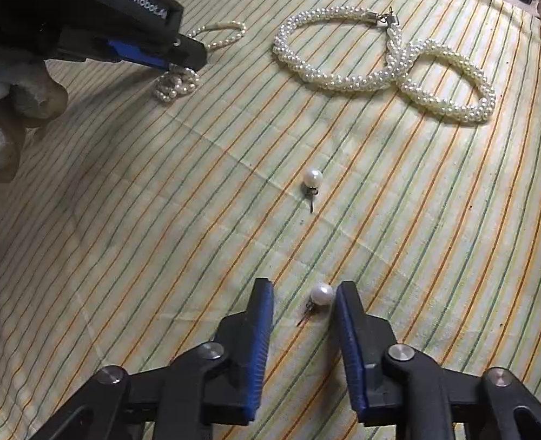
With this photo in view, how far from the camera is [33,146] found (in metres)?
0.200

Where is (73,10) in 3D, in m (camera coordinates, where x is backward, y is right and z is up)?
(-0.086, -0.072, 0.072)

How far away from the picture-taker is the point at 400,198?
134 millimetres

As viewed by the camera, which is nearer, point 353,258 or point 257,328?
point 257,328

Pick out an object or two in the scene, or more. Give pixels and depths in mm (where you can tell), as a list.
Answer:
- thick twisted white pearl necklace (382, 62)
- pearl stud earring (320, 294): 124 mm

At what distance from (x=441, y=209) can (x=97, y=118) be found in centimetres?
20.7

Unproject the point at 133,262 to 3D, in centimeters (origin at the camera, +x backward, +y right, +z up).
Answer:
(-14.9, -6.5, -2.1)

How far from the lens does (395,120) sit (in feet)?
0.486

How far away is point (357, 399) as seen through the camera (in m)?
0.069

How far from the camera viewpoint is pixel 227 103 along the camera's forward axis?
0.567ft

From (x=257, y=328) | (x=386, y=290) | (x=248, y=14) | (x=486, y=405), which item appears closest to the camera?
(x=486, y=405)

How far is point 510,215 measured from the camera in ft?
0.392

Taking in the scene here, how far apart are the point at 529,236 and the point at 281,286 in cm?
11.1

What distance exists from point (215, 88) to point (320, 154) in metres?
0.077

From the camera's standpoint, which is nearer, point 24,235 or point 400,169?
point 400,169

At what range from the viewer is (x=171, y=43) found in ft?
0.448

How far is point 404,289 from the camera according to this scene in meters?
0.120
